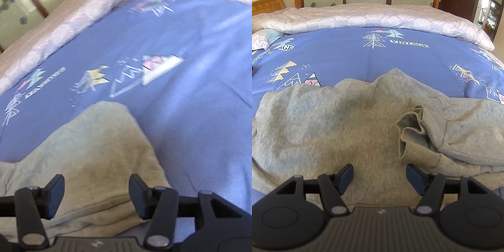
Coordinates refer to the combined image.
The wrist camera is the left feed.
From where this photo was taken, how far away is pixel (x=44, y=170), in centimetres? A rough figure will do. 25 cm
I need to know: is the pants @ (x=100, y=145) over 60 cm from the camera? Nope
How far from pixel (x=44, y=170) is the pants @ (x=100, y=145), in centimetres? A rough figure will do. 8 cm
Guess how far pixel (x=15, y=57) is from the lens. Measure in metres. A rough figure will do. 0.97 m
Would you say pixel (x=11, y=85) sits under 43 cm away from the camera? Nope
